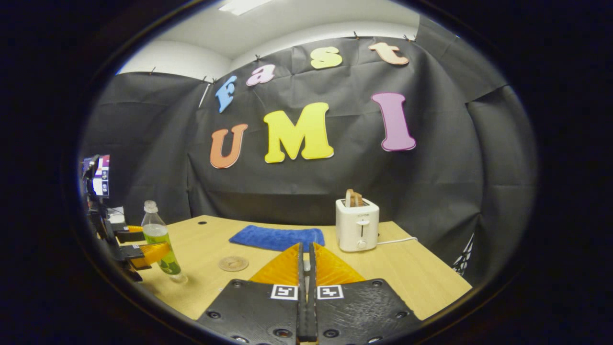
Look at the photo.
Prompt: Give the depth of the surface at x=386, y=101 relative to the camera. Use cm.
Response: 53.5

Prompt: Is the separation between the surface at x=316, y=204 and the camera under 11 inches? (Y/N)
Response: N.

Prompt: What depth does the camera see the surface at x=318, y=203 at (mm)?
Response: 672

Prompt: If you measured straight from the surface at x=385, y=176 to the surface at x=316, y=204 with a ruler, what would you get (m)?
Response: 0.329

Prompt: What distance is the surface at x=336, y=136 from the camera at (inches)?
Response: 25.5

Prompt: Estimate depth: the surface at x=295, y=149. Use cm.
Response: 70.9

